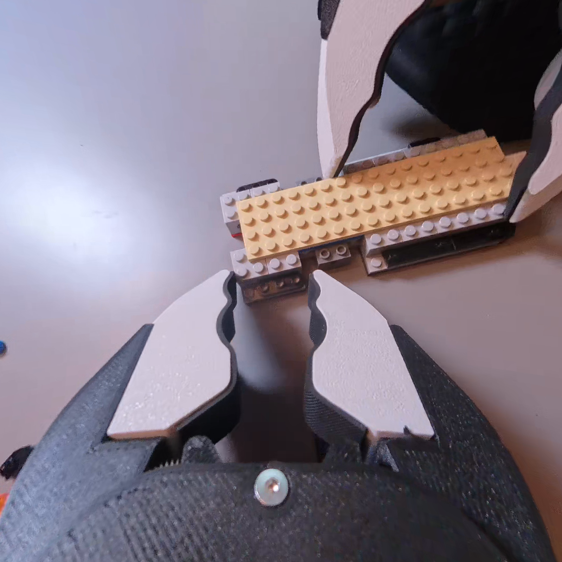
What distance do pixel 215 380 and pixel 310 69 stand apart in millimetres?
206

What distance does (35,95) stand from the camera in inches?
8.11

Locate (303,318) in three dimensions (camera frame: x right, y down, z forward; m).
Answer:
(0.011, 0.020, 0.143)

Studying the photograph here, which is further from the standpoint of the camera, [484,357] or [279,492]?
[484,357]

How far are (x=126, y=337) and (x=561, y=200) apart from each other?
0.774 ft

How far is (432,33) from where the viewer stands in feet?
0.56

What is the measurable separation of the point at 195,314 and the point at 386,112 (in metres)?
0.17

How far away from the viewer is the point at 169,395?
0.223 feet

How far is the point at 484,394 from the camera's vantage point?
0.414ft

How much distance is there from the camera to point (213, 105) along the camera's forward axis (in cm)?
19.0

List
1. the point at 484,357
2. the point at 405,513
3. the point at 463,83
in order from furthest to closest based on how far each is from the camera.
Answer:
the point at 463,83, the point at 484,357, the point at 405,513

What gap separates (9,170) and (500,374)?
30.8 cm

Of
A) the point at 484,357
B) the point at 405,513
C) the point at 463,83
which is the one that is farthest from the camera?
the point at 463,83

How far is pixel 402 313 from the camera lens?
0.14m

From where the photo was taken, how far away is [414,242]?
14.0cm

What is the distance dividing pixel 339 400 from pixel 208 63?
23.1 cm

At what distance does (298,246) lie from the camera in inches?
5.29

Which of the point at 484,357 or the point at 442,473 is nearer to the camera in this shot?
the point at 442,473

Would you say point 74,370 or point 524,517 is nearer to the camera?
point 524,517

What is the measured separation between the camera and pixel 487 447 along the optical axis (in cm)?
6.0

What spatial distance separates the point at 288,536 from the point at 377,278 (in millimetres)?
121

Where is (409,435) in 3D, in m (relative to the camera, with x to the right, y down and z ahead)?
(0.028, 0.034, 0.062)

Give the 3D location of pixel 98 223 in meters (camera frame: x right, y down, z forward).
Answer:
(-0.111, -0.034, 0.170)
